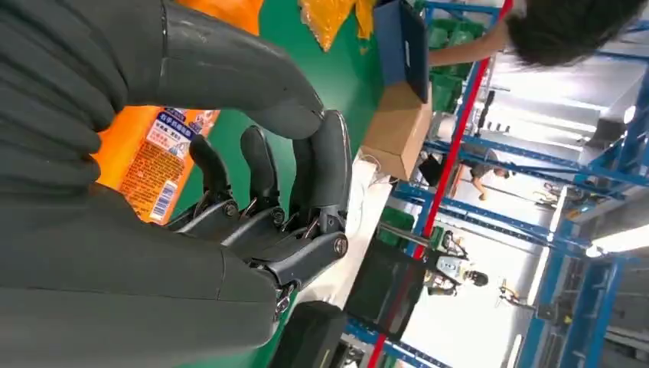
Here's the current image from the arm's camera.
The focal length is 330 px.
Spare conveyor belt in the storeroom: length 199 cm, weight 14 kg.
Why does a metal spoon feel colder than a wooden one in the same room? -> Metal conducts heat away from your hand faster than wood does.
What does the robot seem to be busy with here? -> Handling packaged goods
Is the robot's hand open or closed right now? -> Partly open, fingers curled
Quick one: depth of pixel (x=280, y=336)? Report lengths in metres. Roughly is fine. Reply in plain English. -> Estimated at 0.79 m.
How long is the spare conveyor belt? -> The spare conveyor belt is 199 cm long.
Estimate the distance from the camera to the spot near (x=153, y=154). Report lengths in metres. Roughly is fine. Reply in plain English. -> About 0.25 m.
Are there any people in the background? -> Yes
